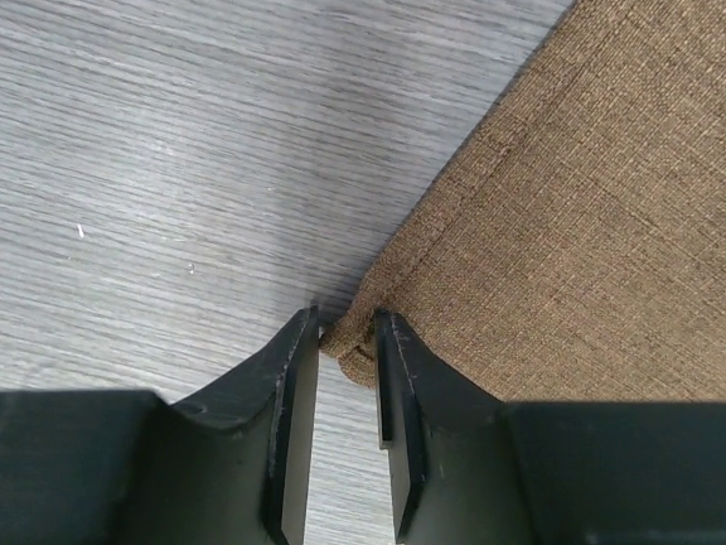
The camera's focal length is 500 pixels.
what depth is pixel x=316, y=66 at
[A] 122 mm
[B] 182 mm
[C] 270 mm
A
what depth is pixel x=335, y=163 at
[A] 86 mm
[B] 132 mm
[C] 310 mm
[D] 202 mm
B
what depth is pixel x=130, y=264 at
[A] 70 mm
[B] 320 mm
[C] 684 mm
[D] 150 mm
D
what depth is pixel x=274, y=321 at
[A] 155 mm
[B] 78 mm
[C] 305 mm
A
